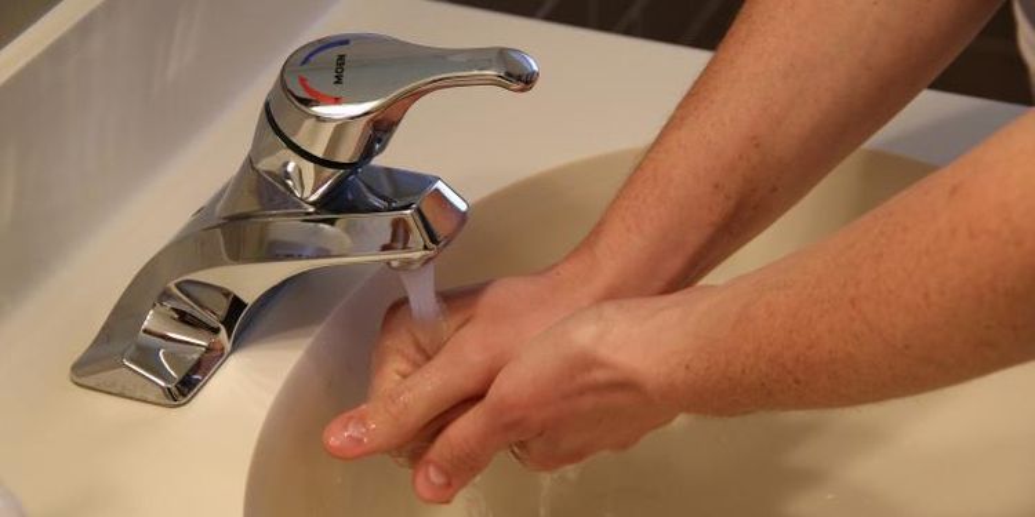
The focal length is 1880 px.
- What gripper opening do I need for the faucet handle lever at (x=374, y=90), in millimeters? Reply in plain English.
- A grasp on the faucet handle lever at (x=374, y=90) requires a jaw opening of about 47 mm.
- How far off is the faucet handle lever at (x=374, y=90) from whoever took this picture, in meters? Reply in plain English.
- From the lens, the faucet handle lever at (x=374, y=90) is about 0.778 m away.
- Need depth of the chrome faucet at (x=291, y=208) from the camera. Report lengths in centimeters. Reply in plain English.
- Measured from the camera, the chrome faucet at (x=291, y=208) is 81.8 cm away.
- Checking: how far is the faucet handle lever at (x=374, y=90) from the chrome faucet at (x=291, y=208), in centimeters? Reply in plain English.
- The real-world distance between the faucet handle lever at (x=374, y=90) and the chrome faucet at (x=291, y=208) is approximately 7.4 cm.
